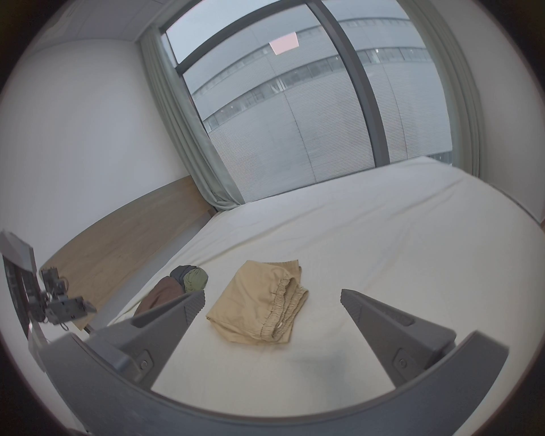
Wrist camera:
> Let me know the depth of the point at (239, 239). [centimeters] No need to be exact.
77 cm
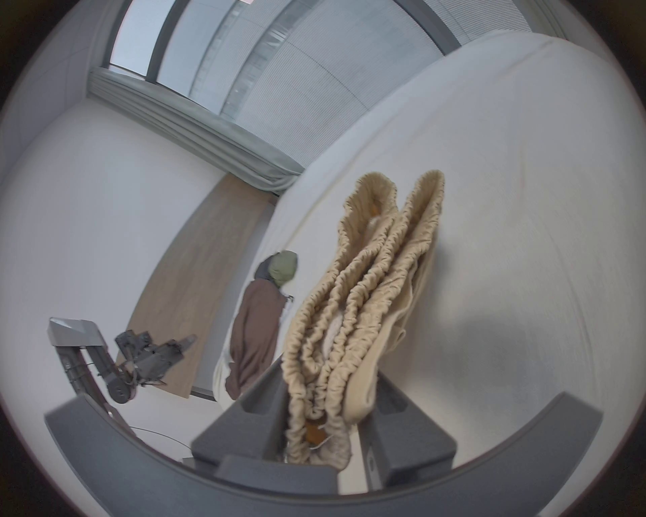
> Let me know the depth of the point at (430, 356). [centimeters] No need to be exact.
15 cm
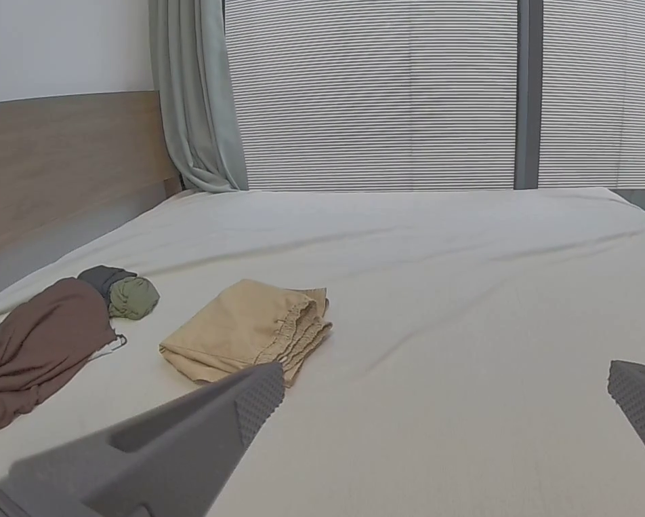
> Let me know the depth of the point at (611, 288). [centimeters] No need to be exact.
56 cm
